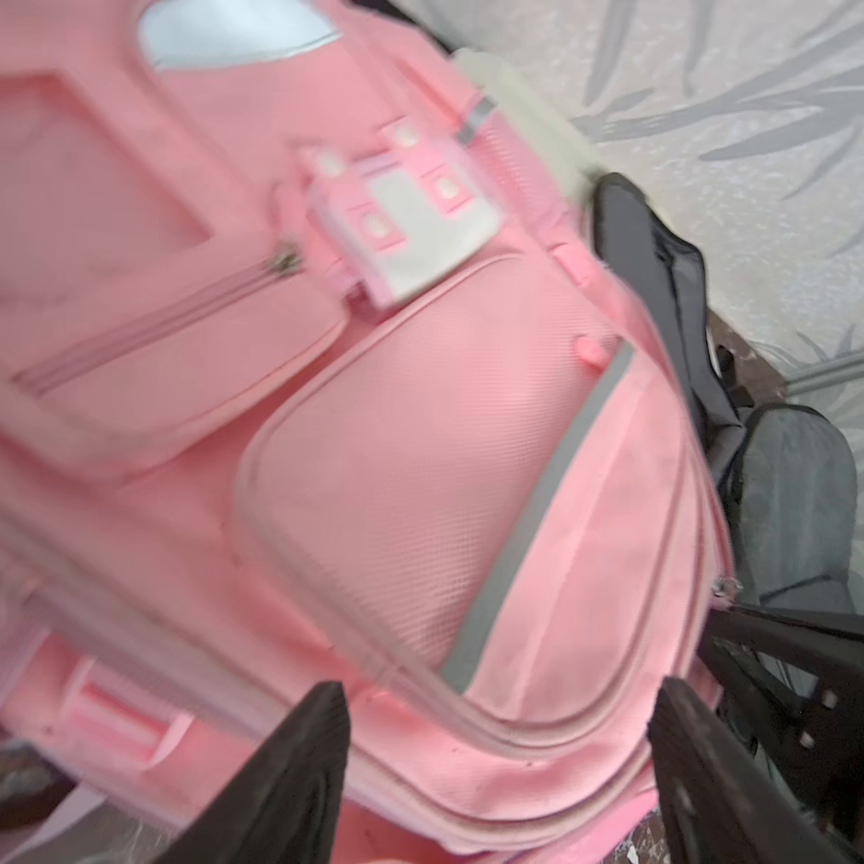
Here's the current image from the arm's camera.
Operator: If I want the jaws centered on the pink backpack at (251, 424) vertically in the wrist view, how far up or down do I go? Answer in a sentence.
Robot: From the hand camera's perspective, the pink backpack is offset from the gripper centerline by 0.019 metres up.
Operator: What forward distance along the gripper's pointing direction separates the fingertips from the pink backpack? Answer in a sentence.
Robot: To be level with the pink backpack, the gripper must still advance 0.077 metres.
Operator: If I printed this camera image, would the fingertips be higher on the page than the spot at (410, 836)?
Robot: Yes.
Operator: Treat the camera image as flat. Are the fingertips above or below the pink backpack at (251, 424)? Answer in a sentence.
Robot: In the camera image, the fingertips are below the pink backpack at (251, 424).
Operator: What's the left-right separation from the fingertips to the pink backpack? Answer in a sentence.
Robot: With respect to the gripper tips, the lateral displacement of the pink backpack is 0.080 metres to the left.
